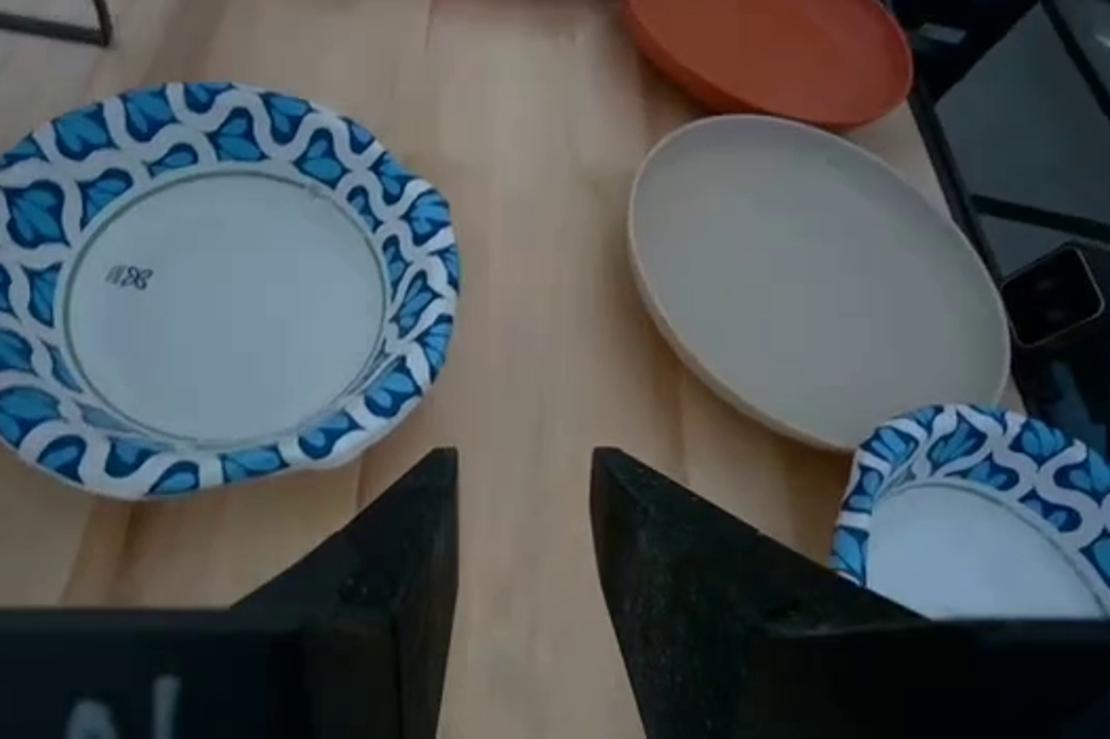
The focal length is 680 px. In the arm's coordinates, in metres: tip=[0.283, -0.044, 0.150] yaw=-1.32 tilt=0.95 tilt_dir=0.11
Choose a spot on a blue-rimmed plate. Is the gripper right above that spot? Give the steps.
Blue-rimmed plate: at (988, 521)
Going straight down, the gripper lands at: (416, 666)
Offset right in the picture ≈ 0.253 m
Offset up in the picture ≈ 0.065 m
Picture right, in the arm's axes = (cos(yaw), sin(yaw)) = (cos(-1.32), sin(-1.32)) = (0.248, -0.969)
Picture up, in the arm's axes = (-sin(yaw), cos(yaw)) = (0.969, 0.248)
Move = offset right * picture right + offset up * picture up = 0.253 * (0.248, -0.969) + 0.065 * (0.969, 0.248) = (0.126, -0.229) m
Goal = tip + move = (0.283, -0.044) + (0.126, -0.229) = (0.409, -0.273) m
Distance to move = sqrt(0.126^2 + (-0.229)^2) = 0.261 m
Lined up (within 0.02 m)? 0.261 >= 0.02, so no
